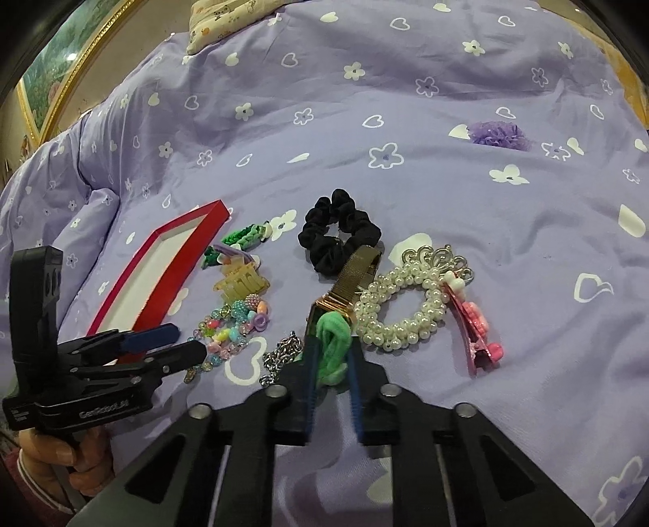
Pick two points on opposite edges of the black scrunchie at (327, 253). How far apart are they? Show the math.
True size ≈ 5.2 cm
Opposite edges: (309, 251), (362, 210)
Size in pixels = √((362 - 309)² + (251 - 210)²) = 67 px
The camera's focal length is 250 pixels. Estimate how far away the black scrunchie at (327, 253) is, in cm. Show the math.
Distance = focal length · true size / size in pixels = 250 · 5.2 / 67 = 19.4 cm
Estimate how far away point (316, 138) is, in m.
0.366
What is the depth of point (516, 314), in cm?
11.4
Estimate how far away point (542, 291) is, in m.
0.114
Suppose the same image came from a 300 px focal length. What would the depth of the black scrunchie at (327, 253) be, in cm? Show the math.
Distance = focal length · true size / size in pixels = 300 · 5.2 / 67 = 23.3 cm
